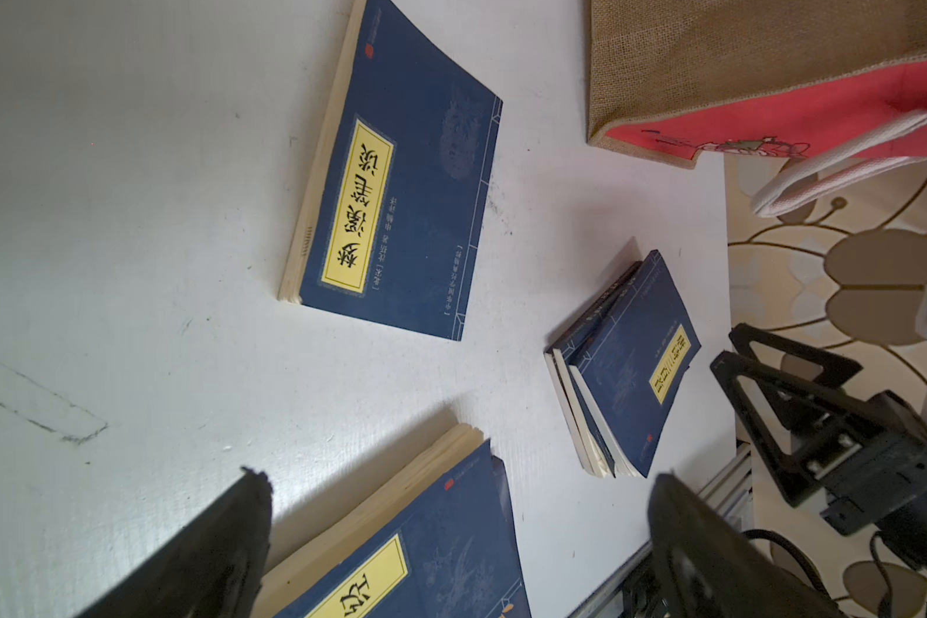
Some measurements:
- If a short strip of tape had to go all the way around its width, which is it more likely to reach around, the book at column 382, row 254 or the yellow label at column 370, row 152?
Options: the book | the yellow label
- the yellow label
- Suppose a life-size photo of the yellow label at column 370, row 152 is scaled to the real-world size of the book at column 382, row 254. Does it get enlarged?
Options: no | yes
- yes
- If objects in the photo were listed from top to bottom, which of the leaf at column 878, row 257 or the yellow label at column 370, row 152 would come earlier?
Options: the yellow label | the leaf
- the yellow label
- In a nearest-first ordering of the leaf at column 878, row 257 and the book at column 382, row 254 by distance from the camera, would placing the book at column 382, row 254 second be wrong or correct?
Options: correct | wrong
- wrong
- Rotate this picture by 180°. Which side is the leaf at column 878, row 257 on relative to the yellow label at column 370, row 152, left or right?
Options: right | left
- left
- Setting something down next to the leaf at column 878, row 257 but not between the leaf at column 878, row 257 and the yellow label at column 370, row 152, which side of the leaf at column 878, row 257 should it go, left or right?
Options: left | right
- right
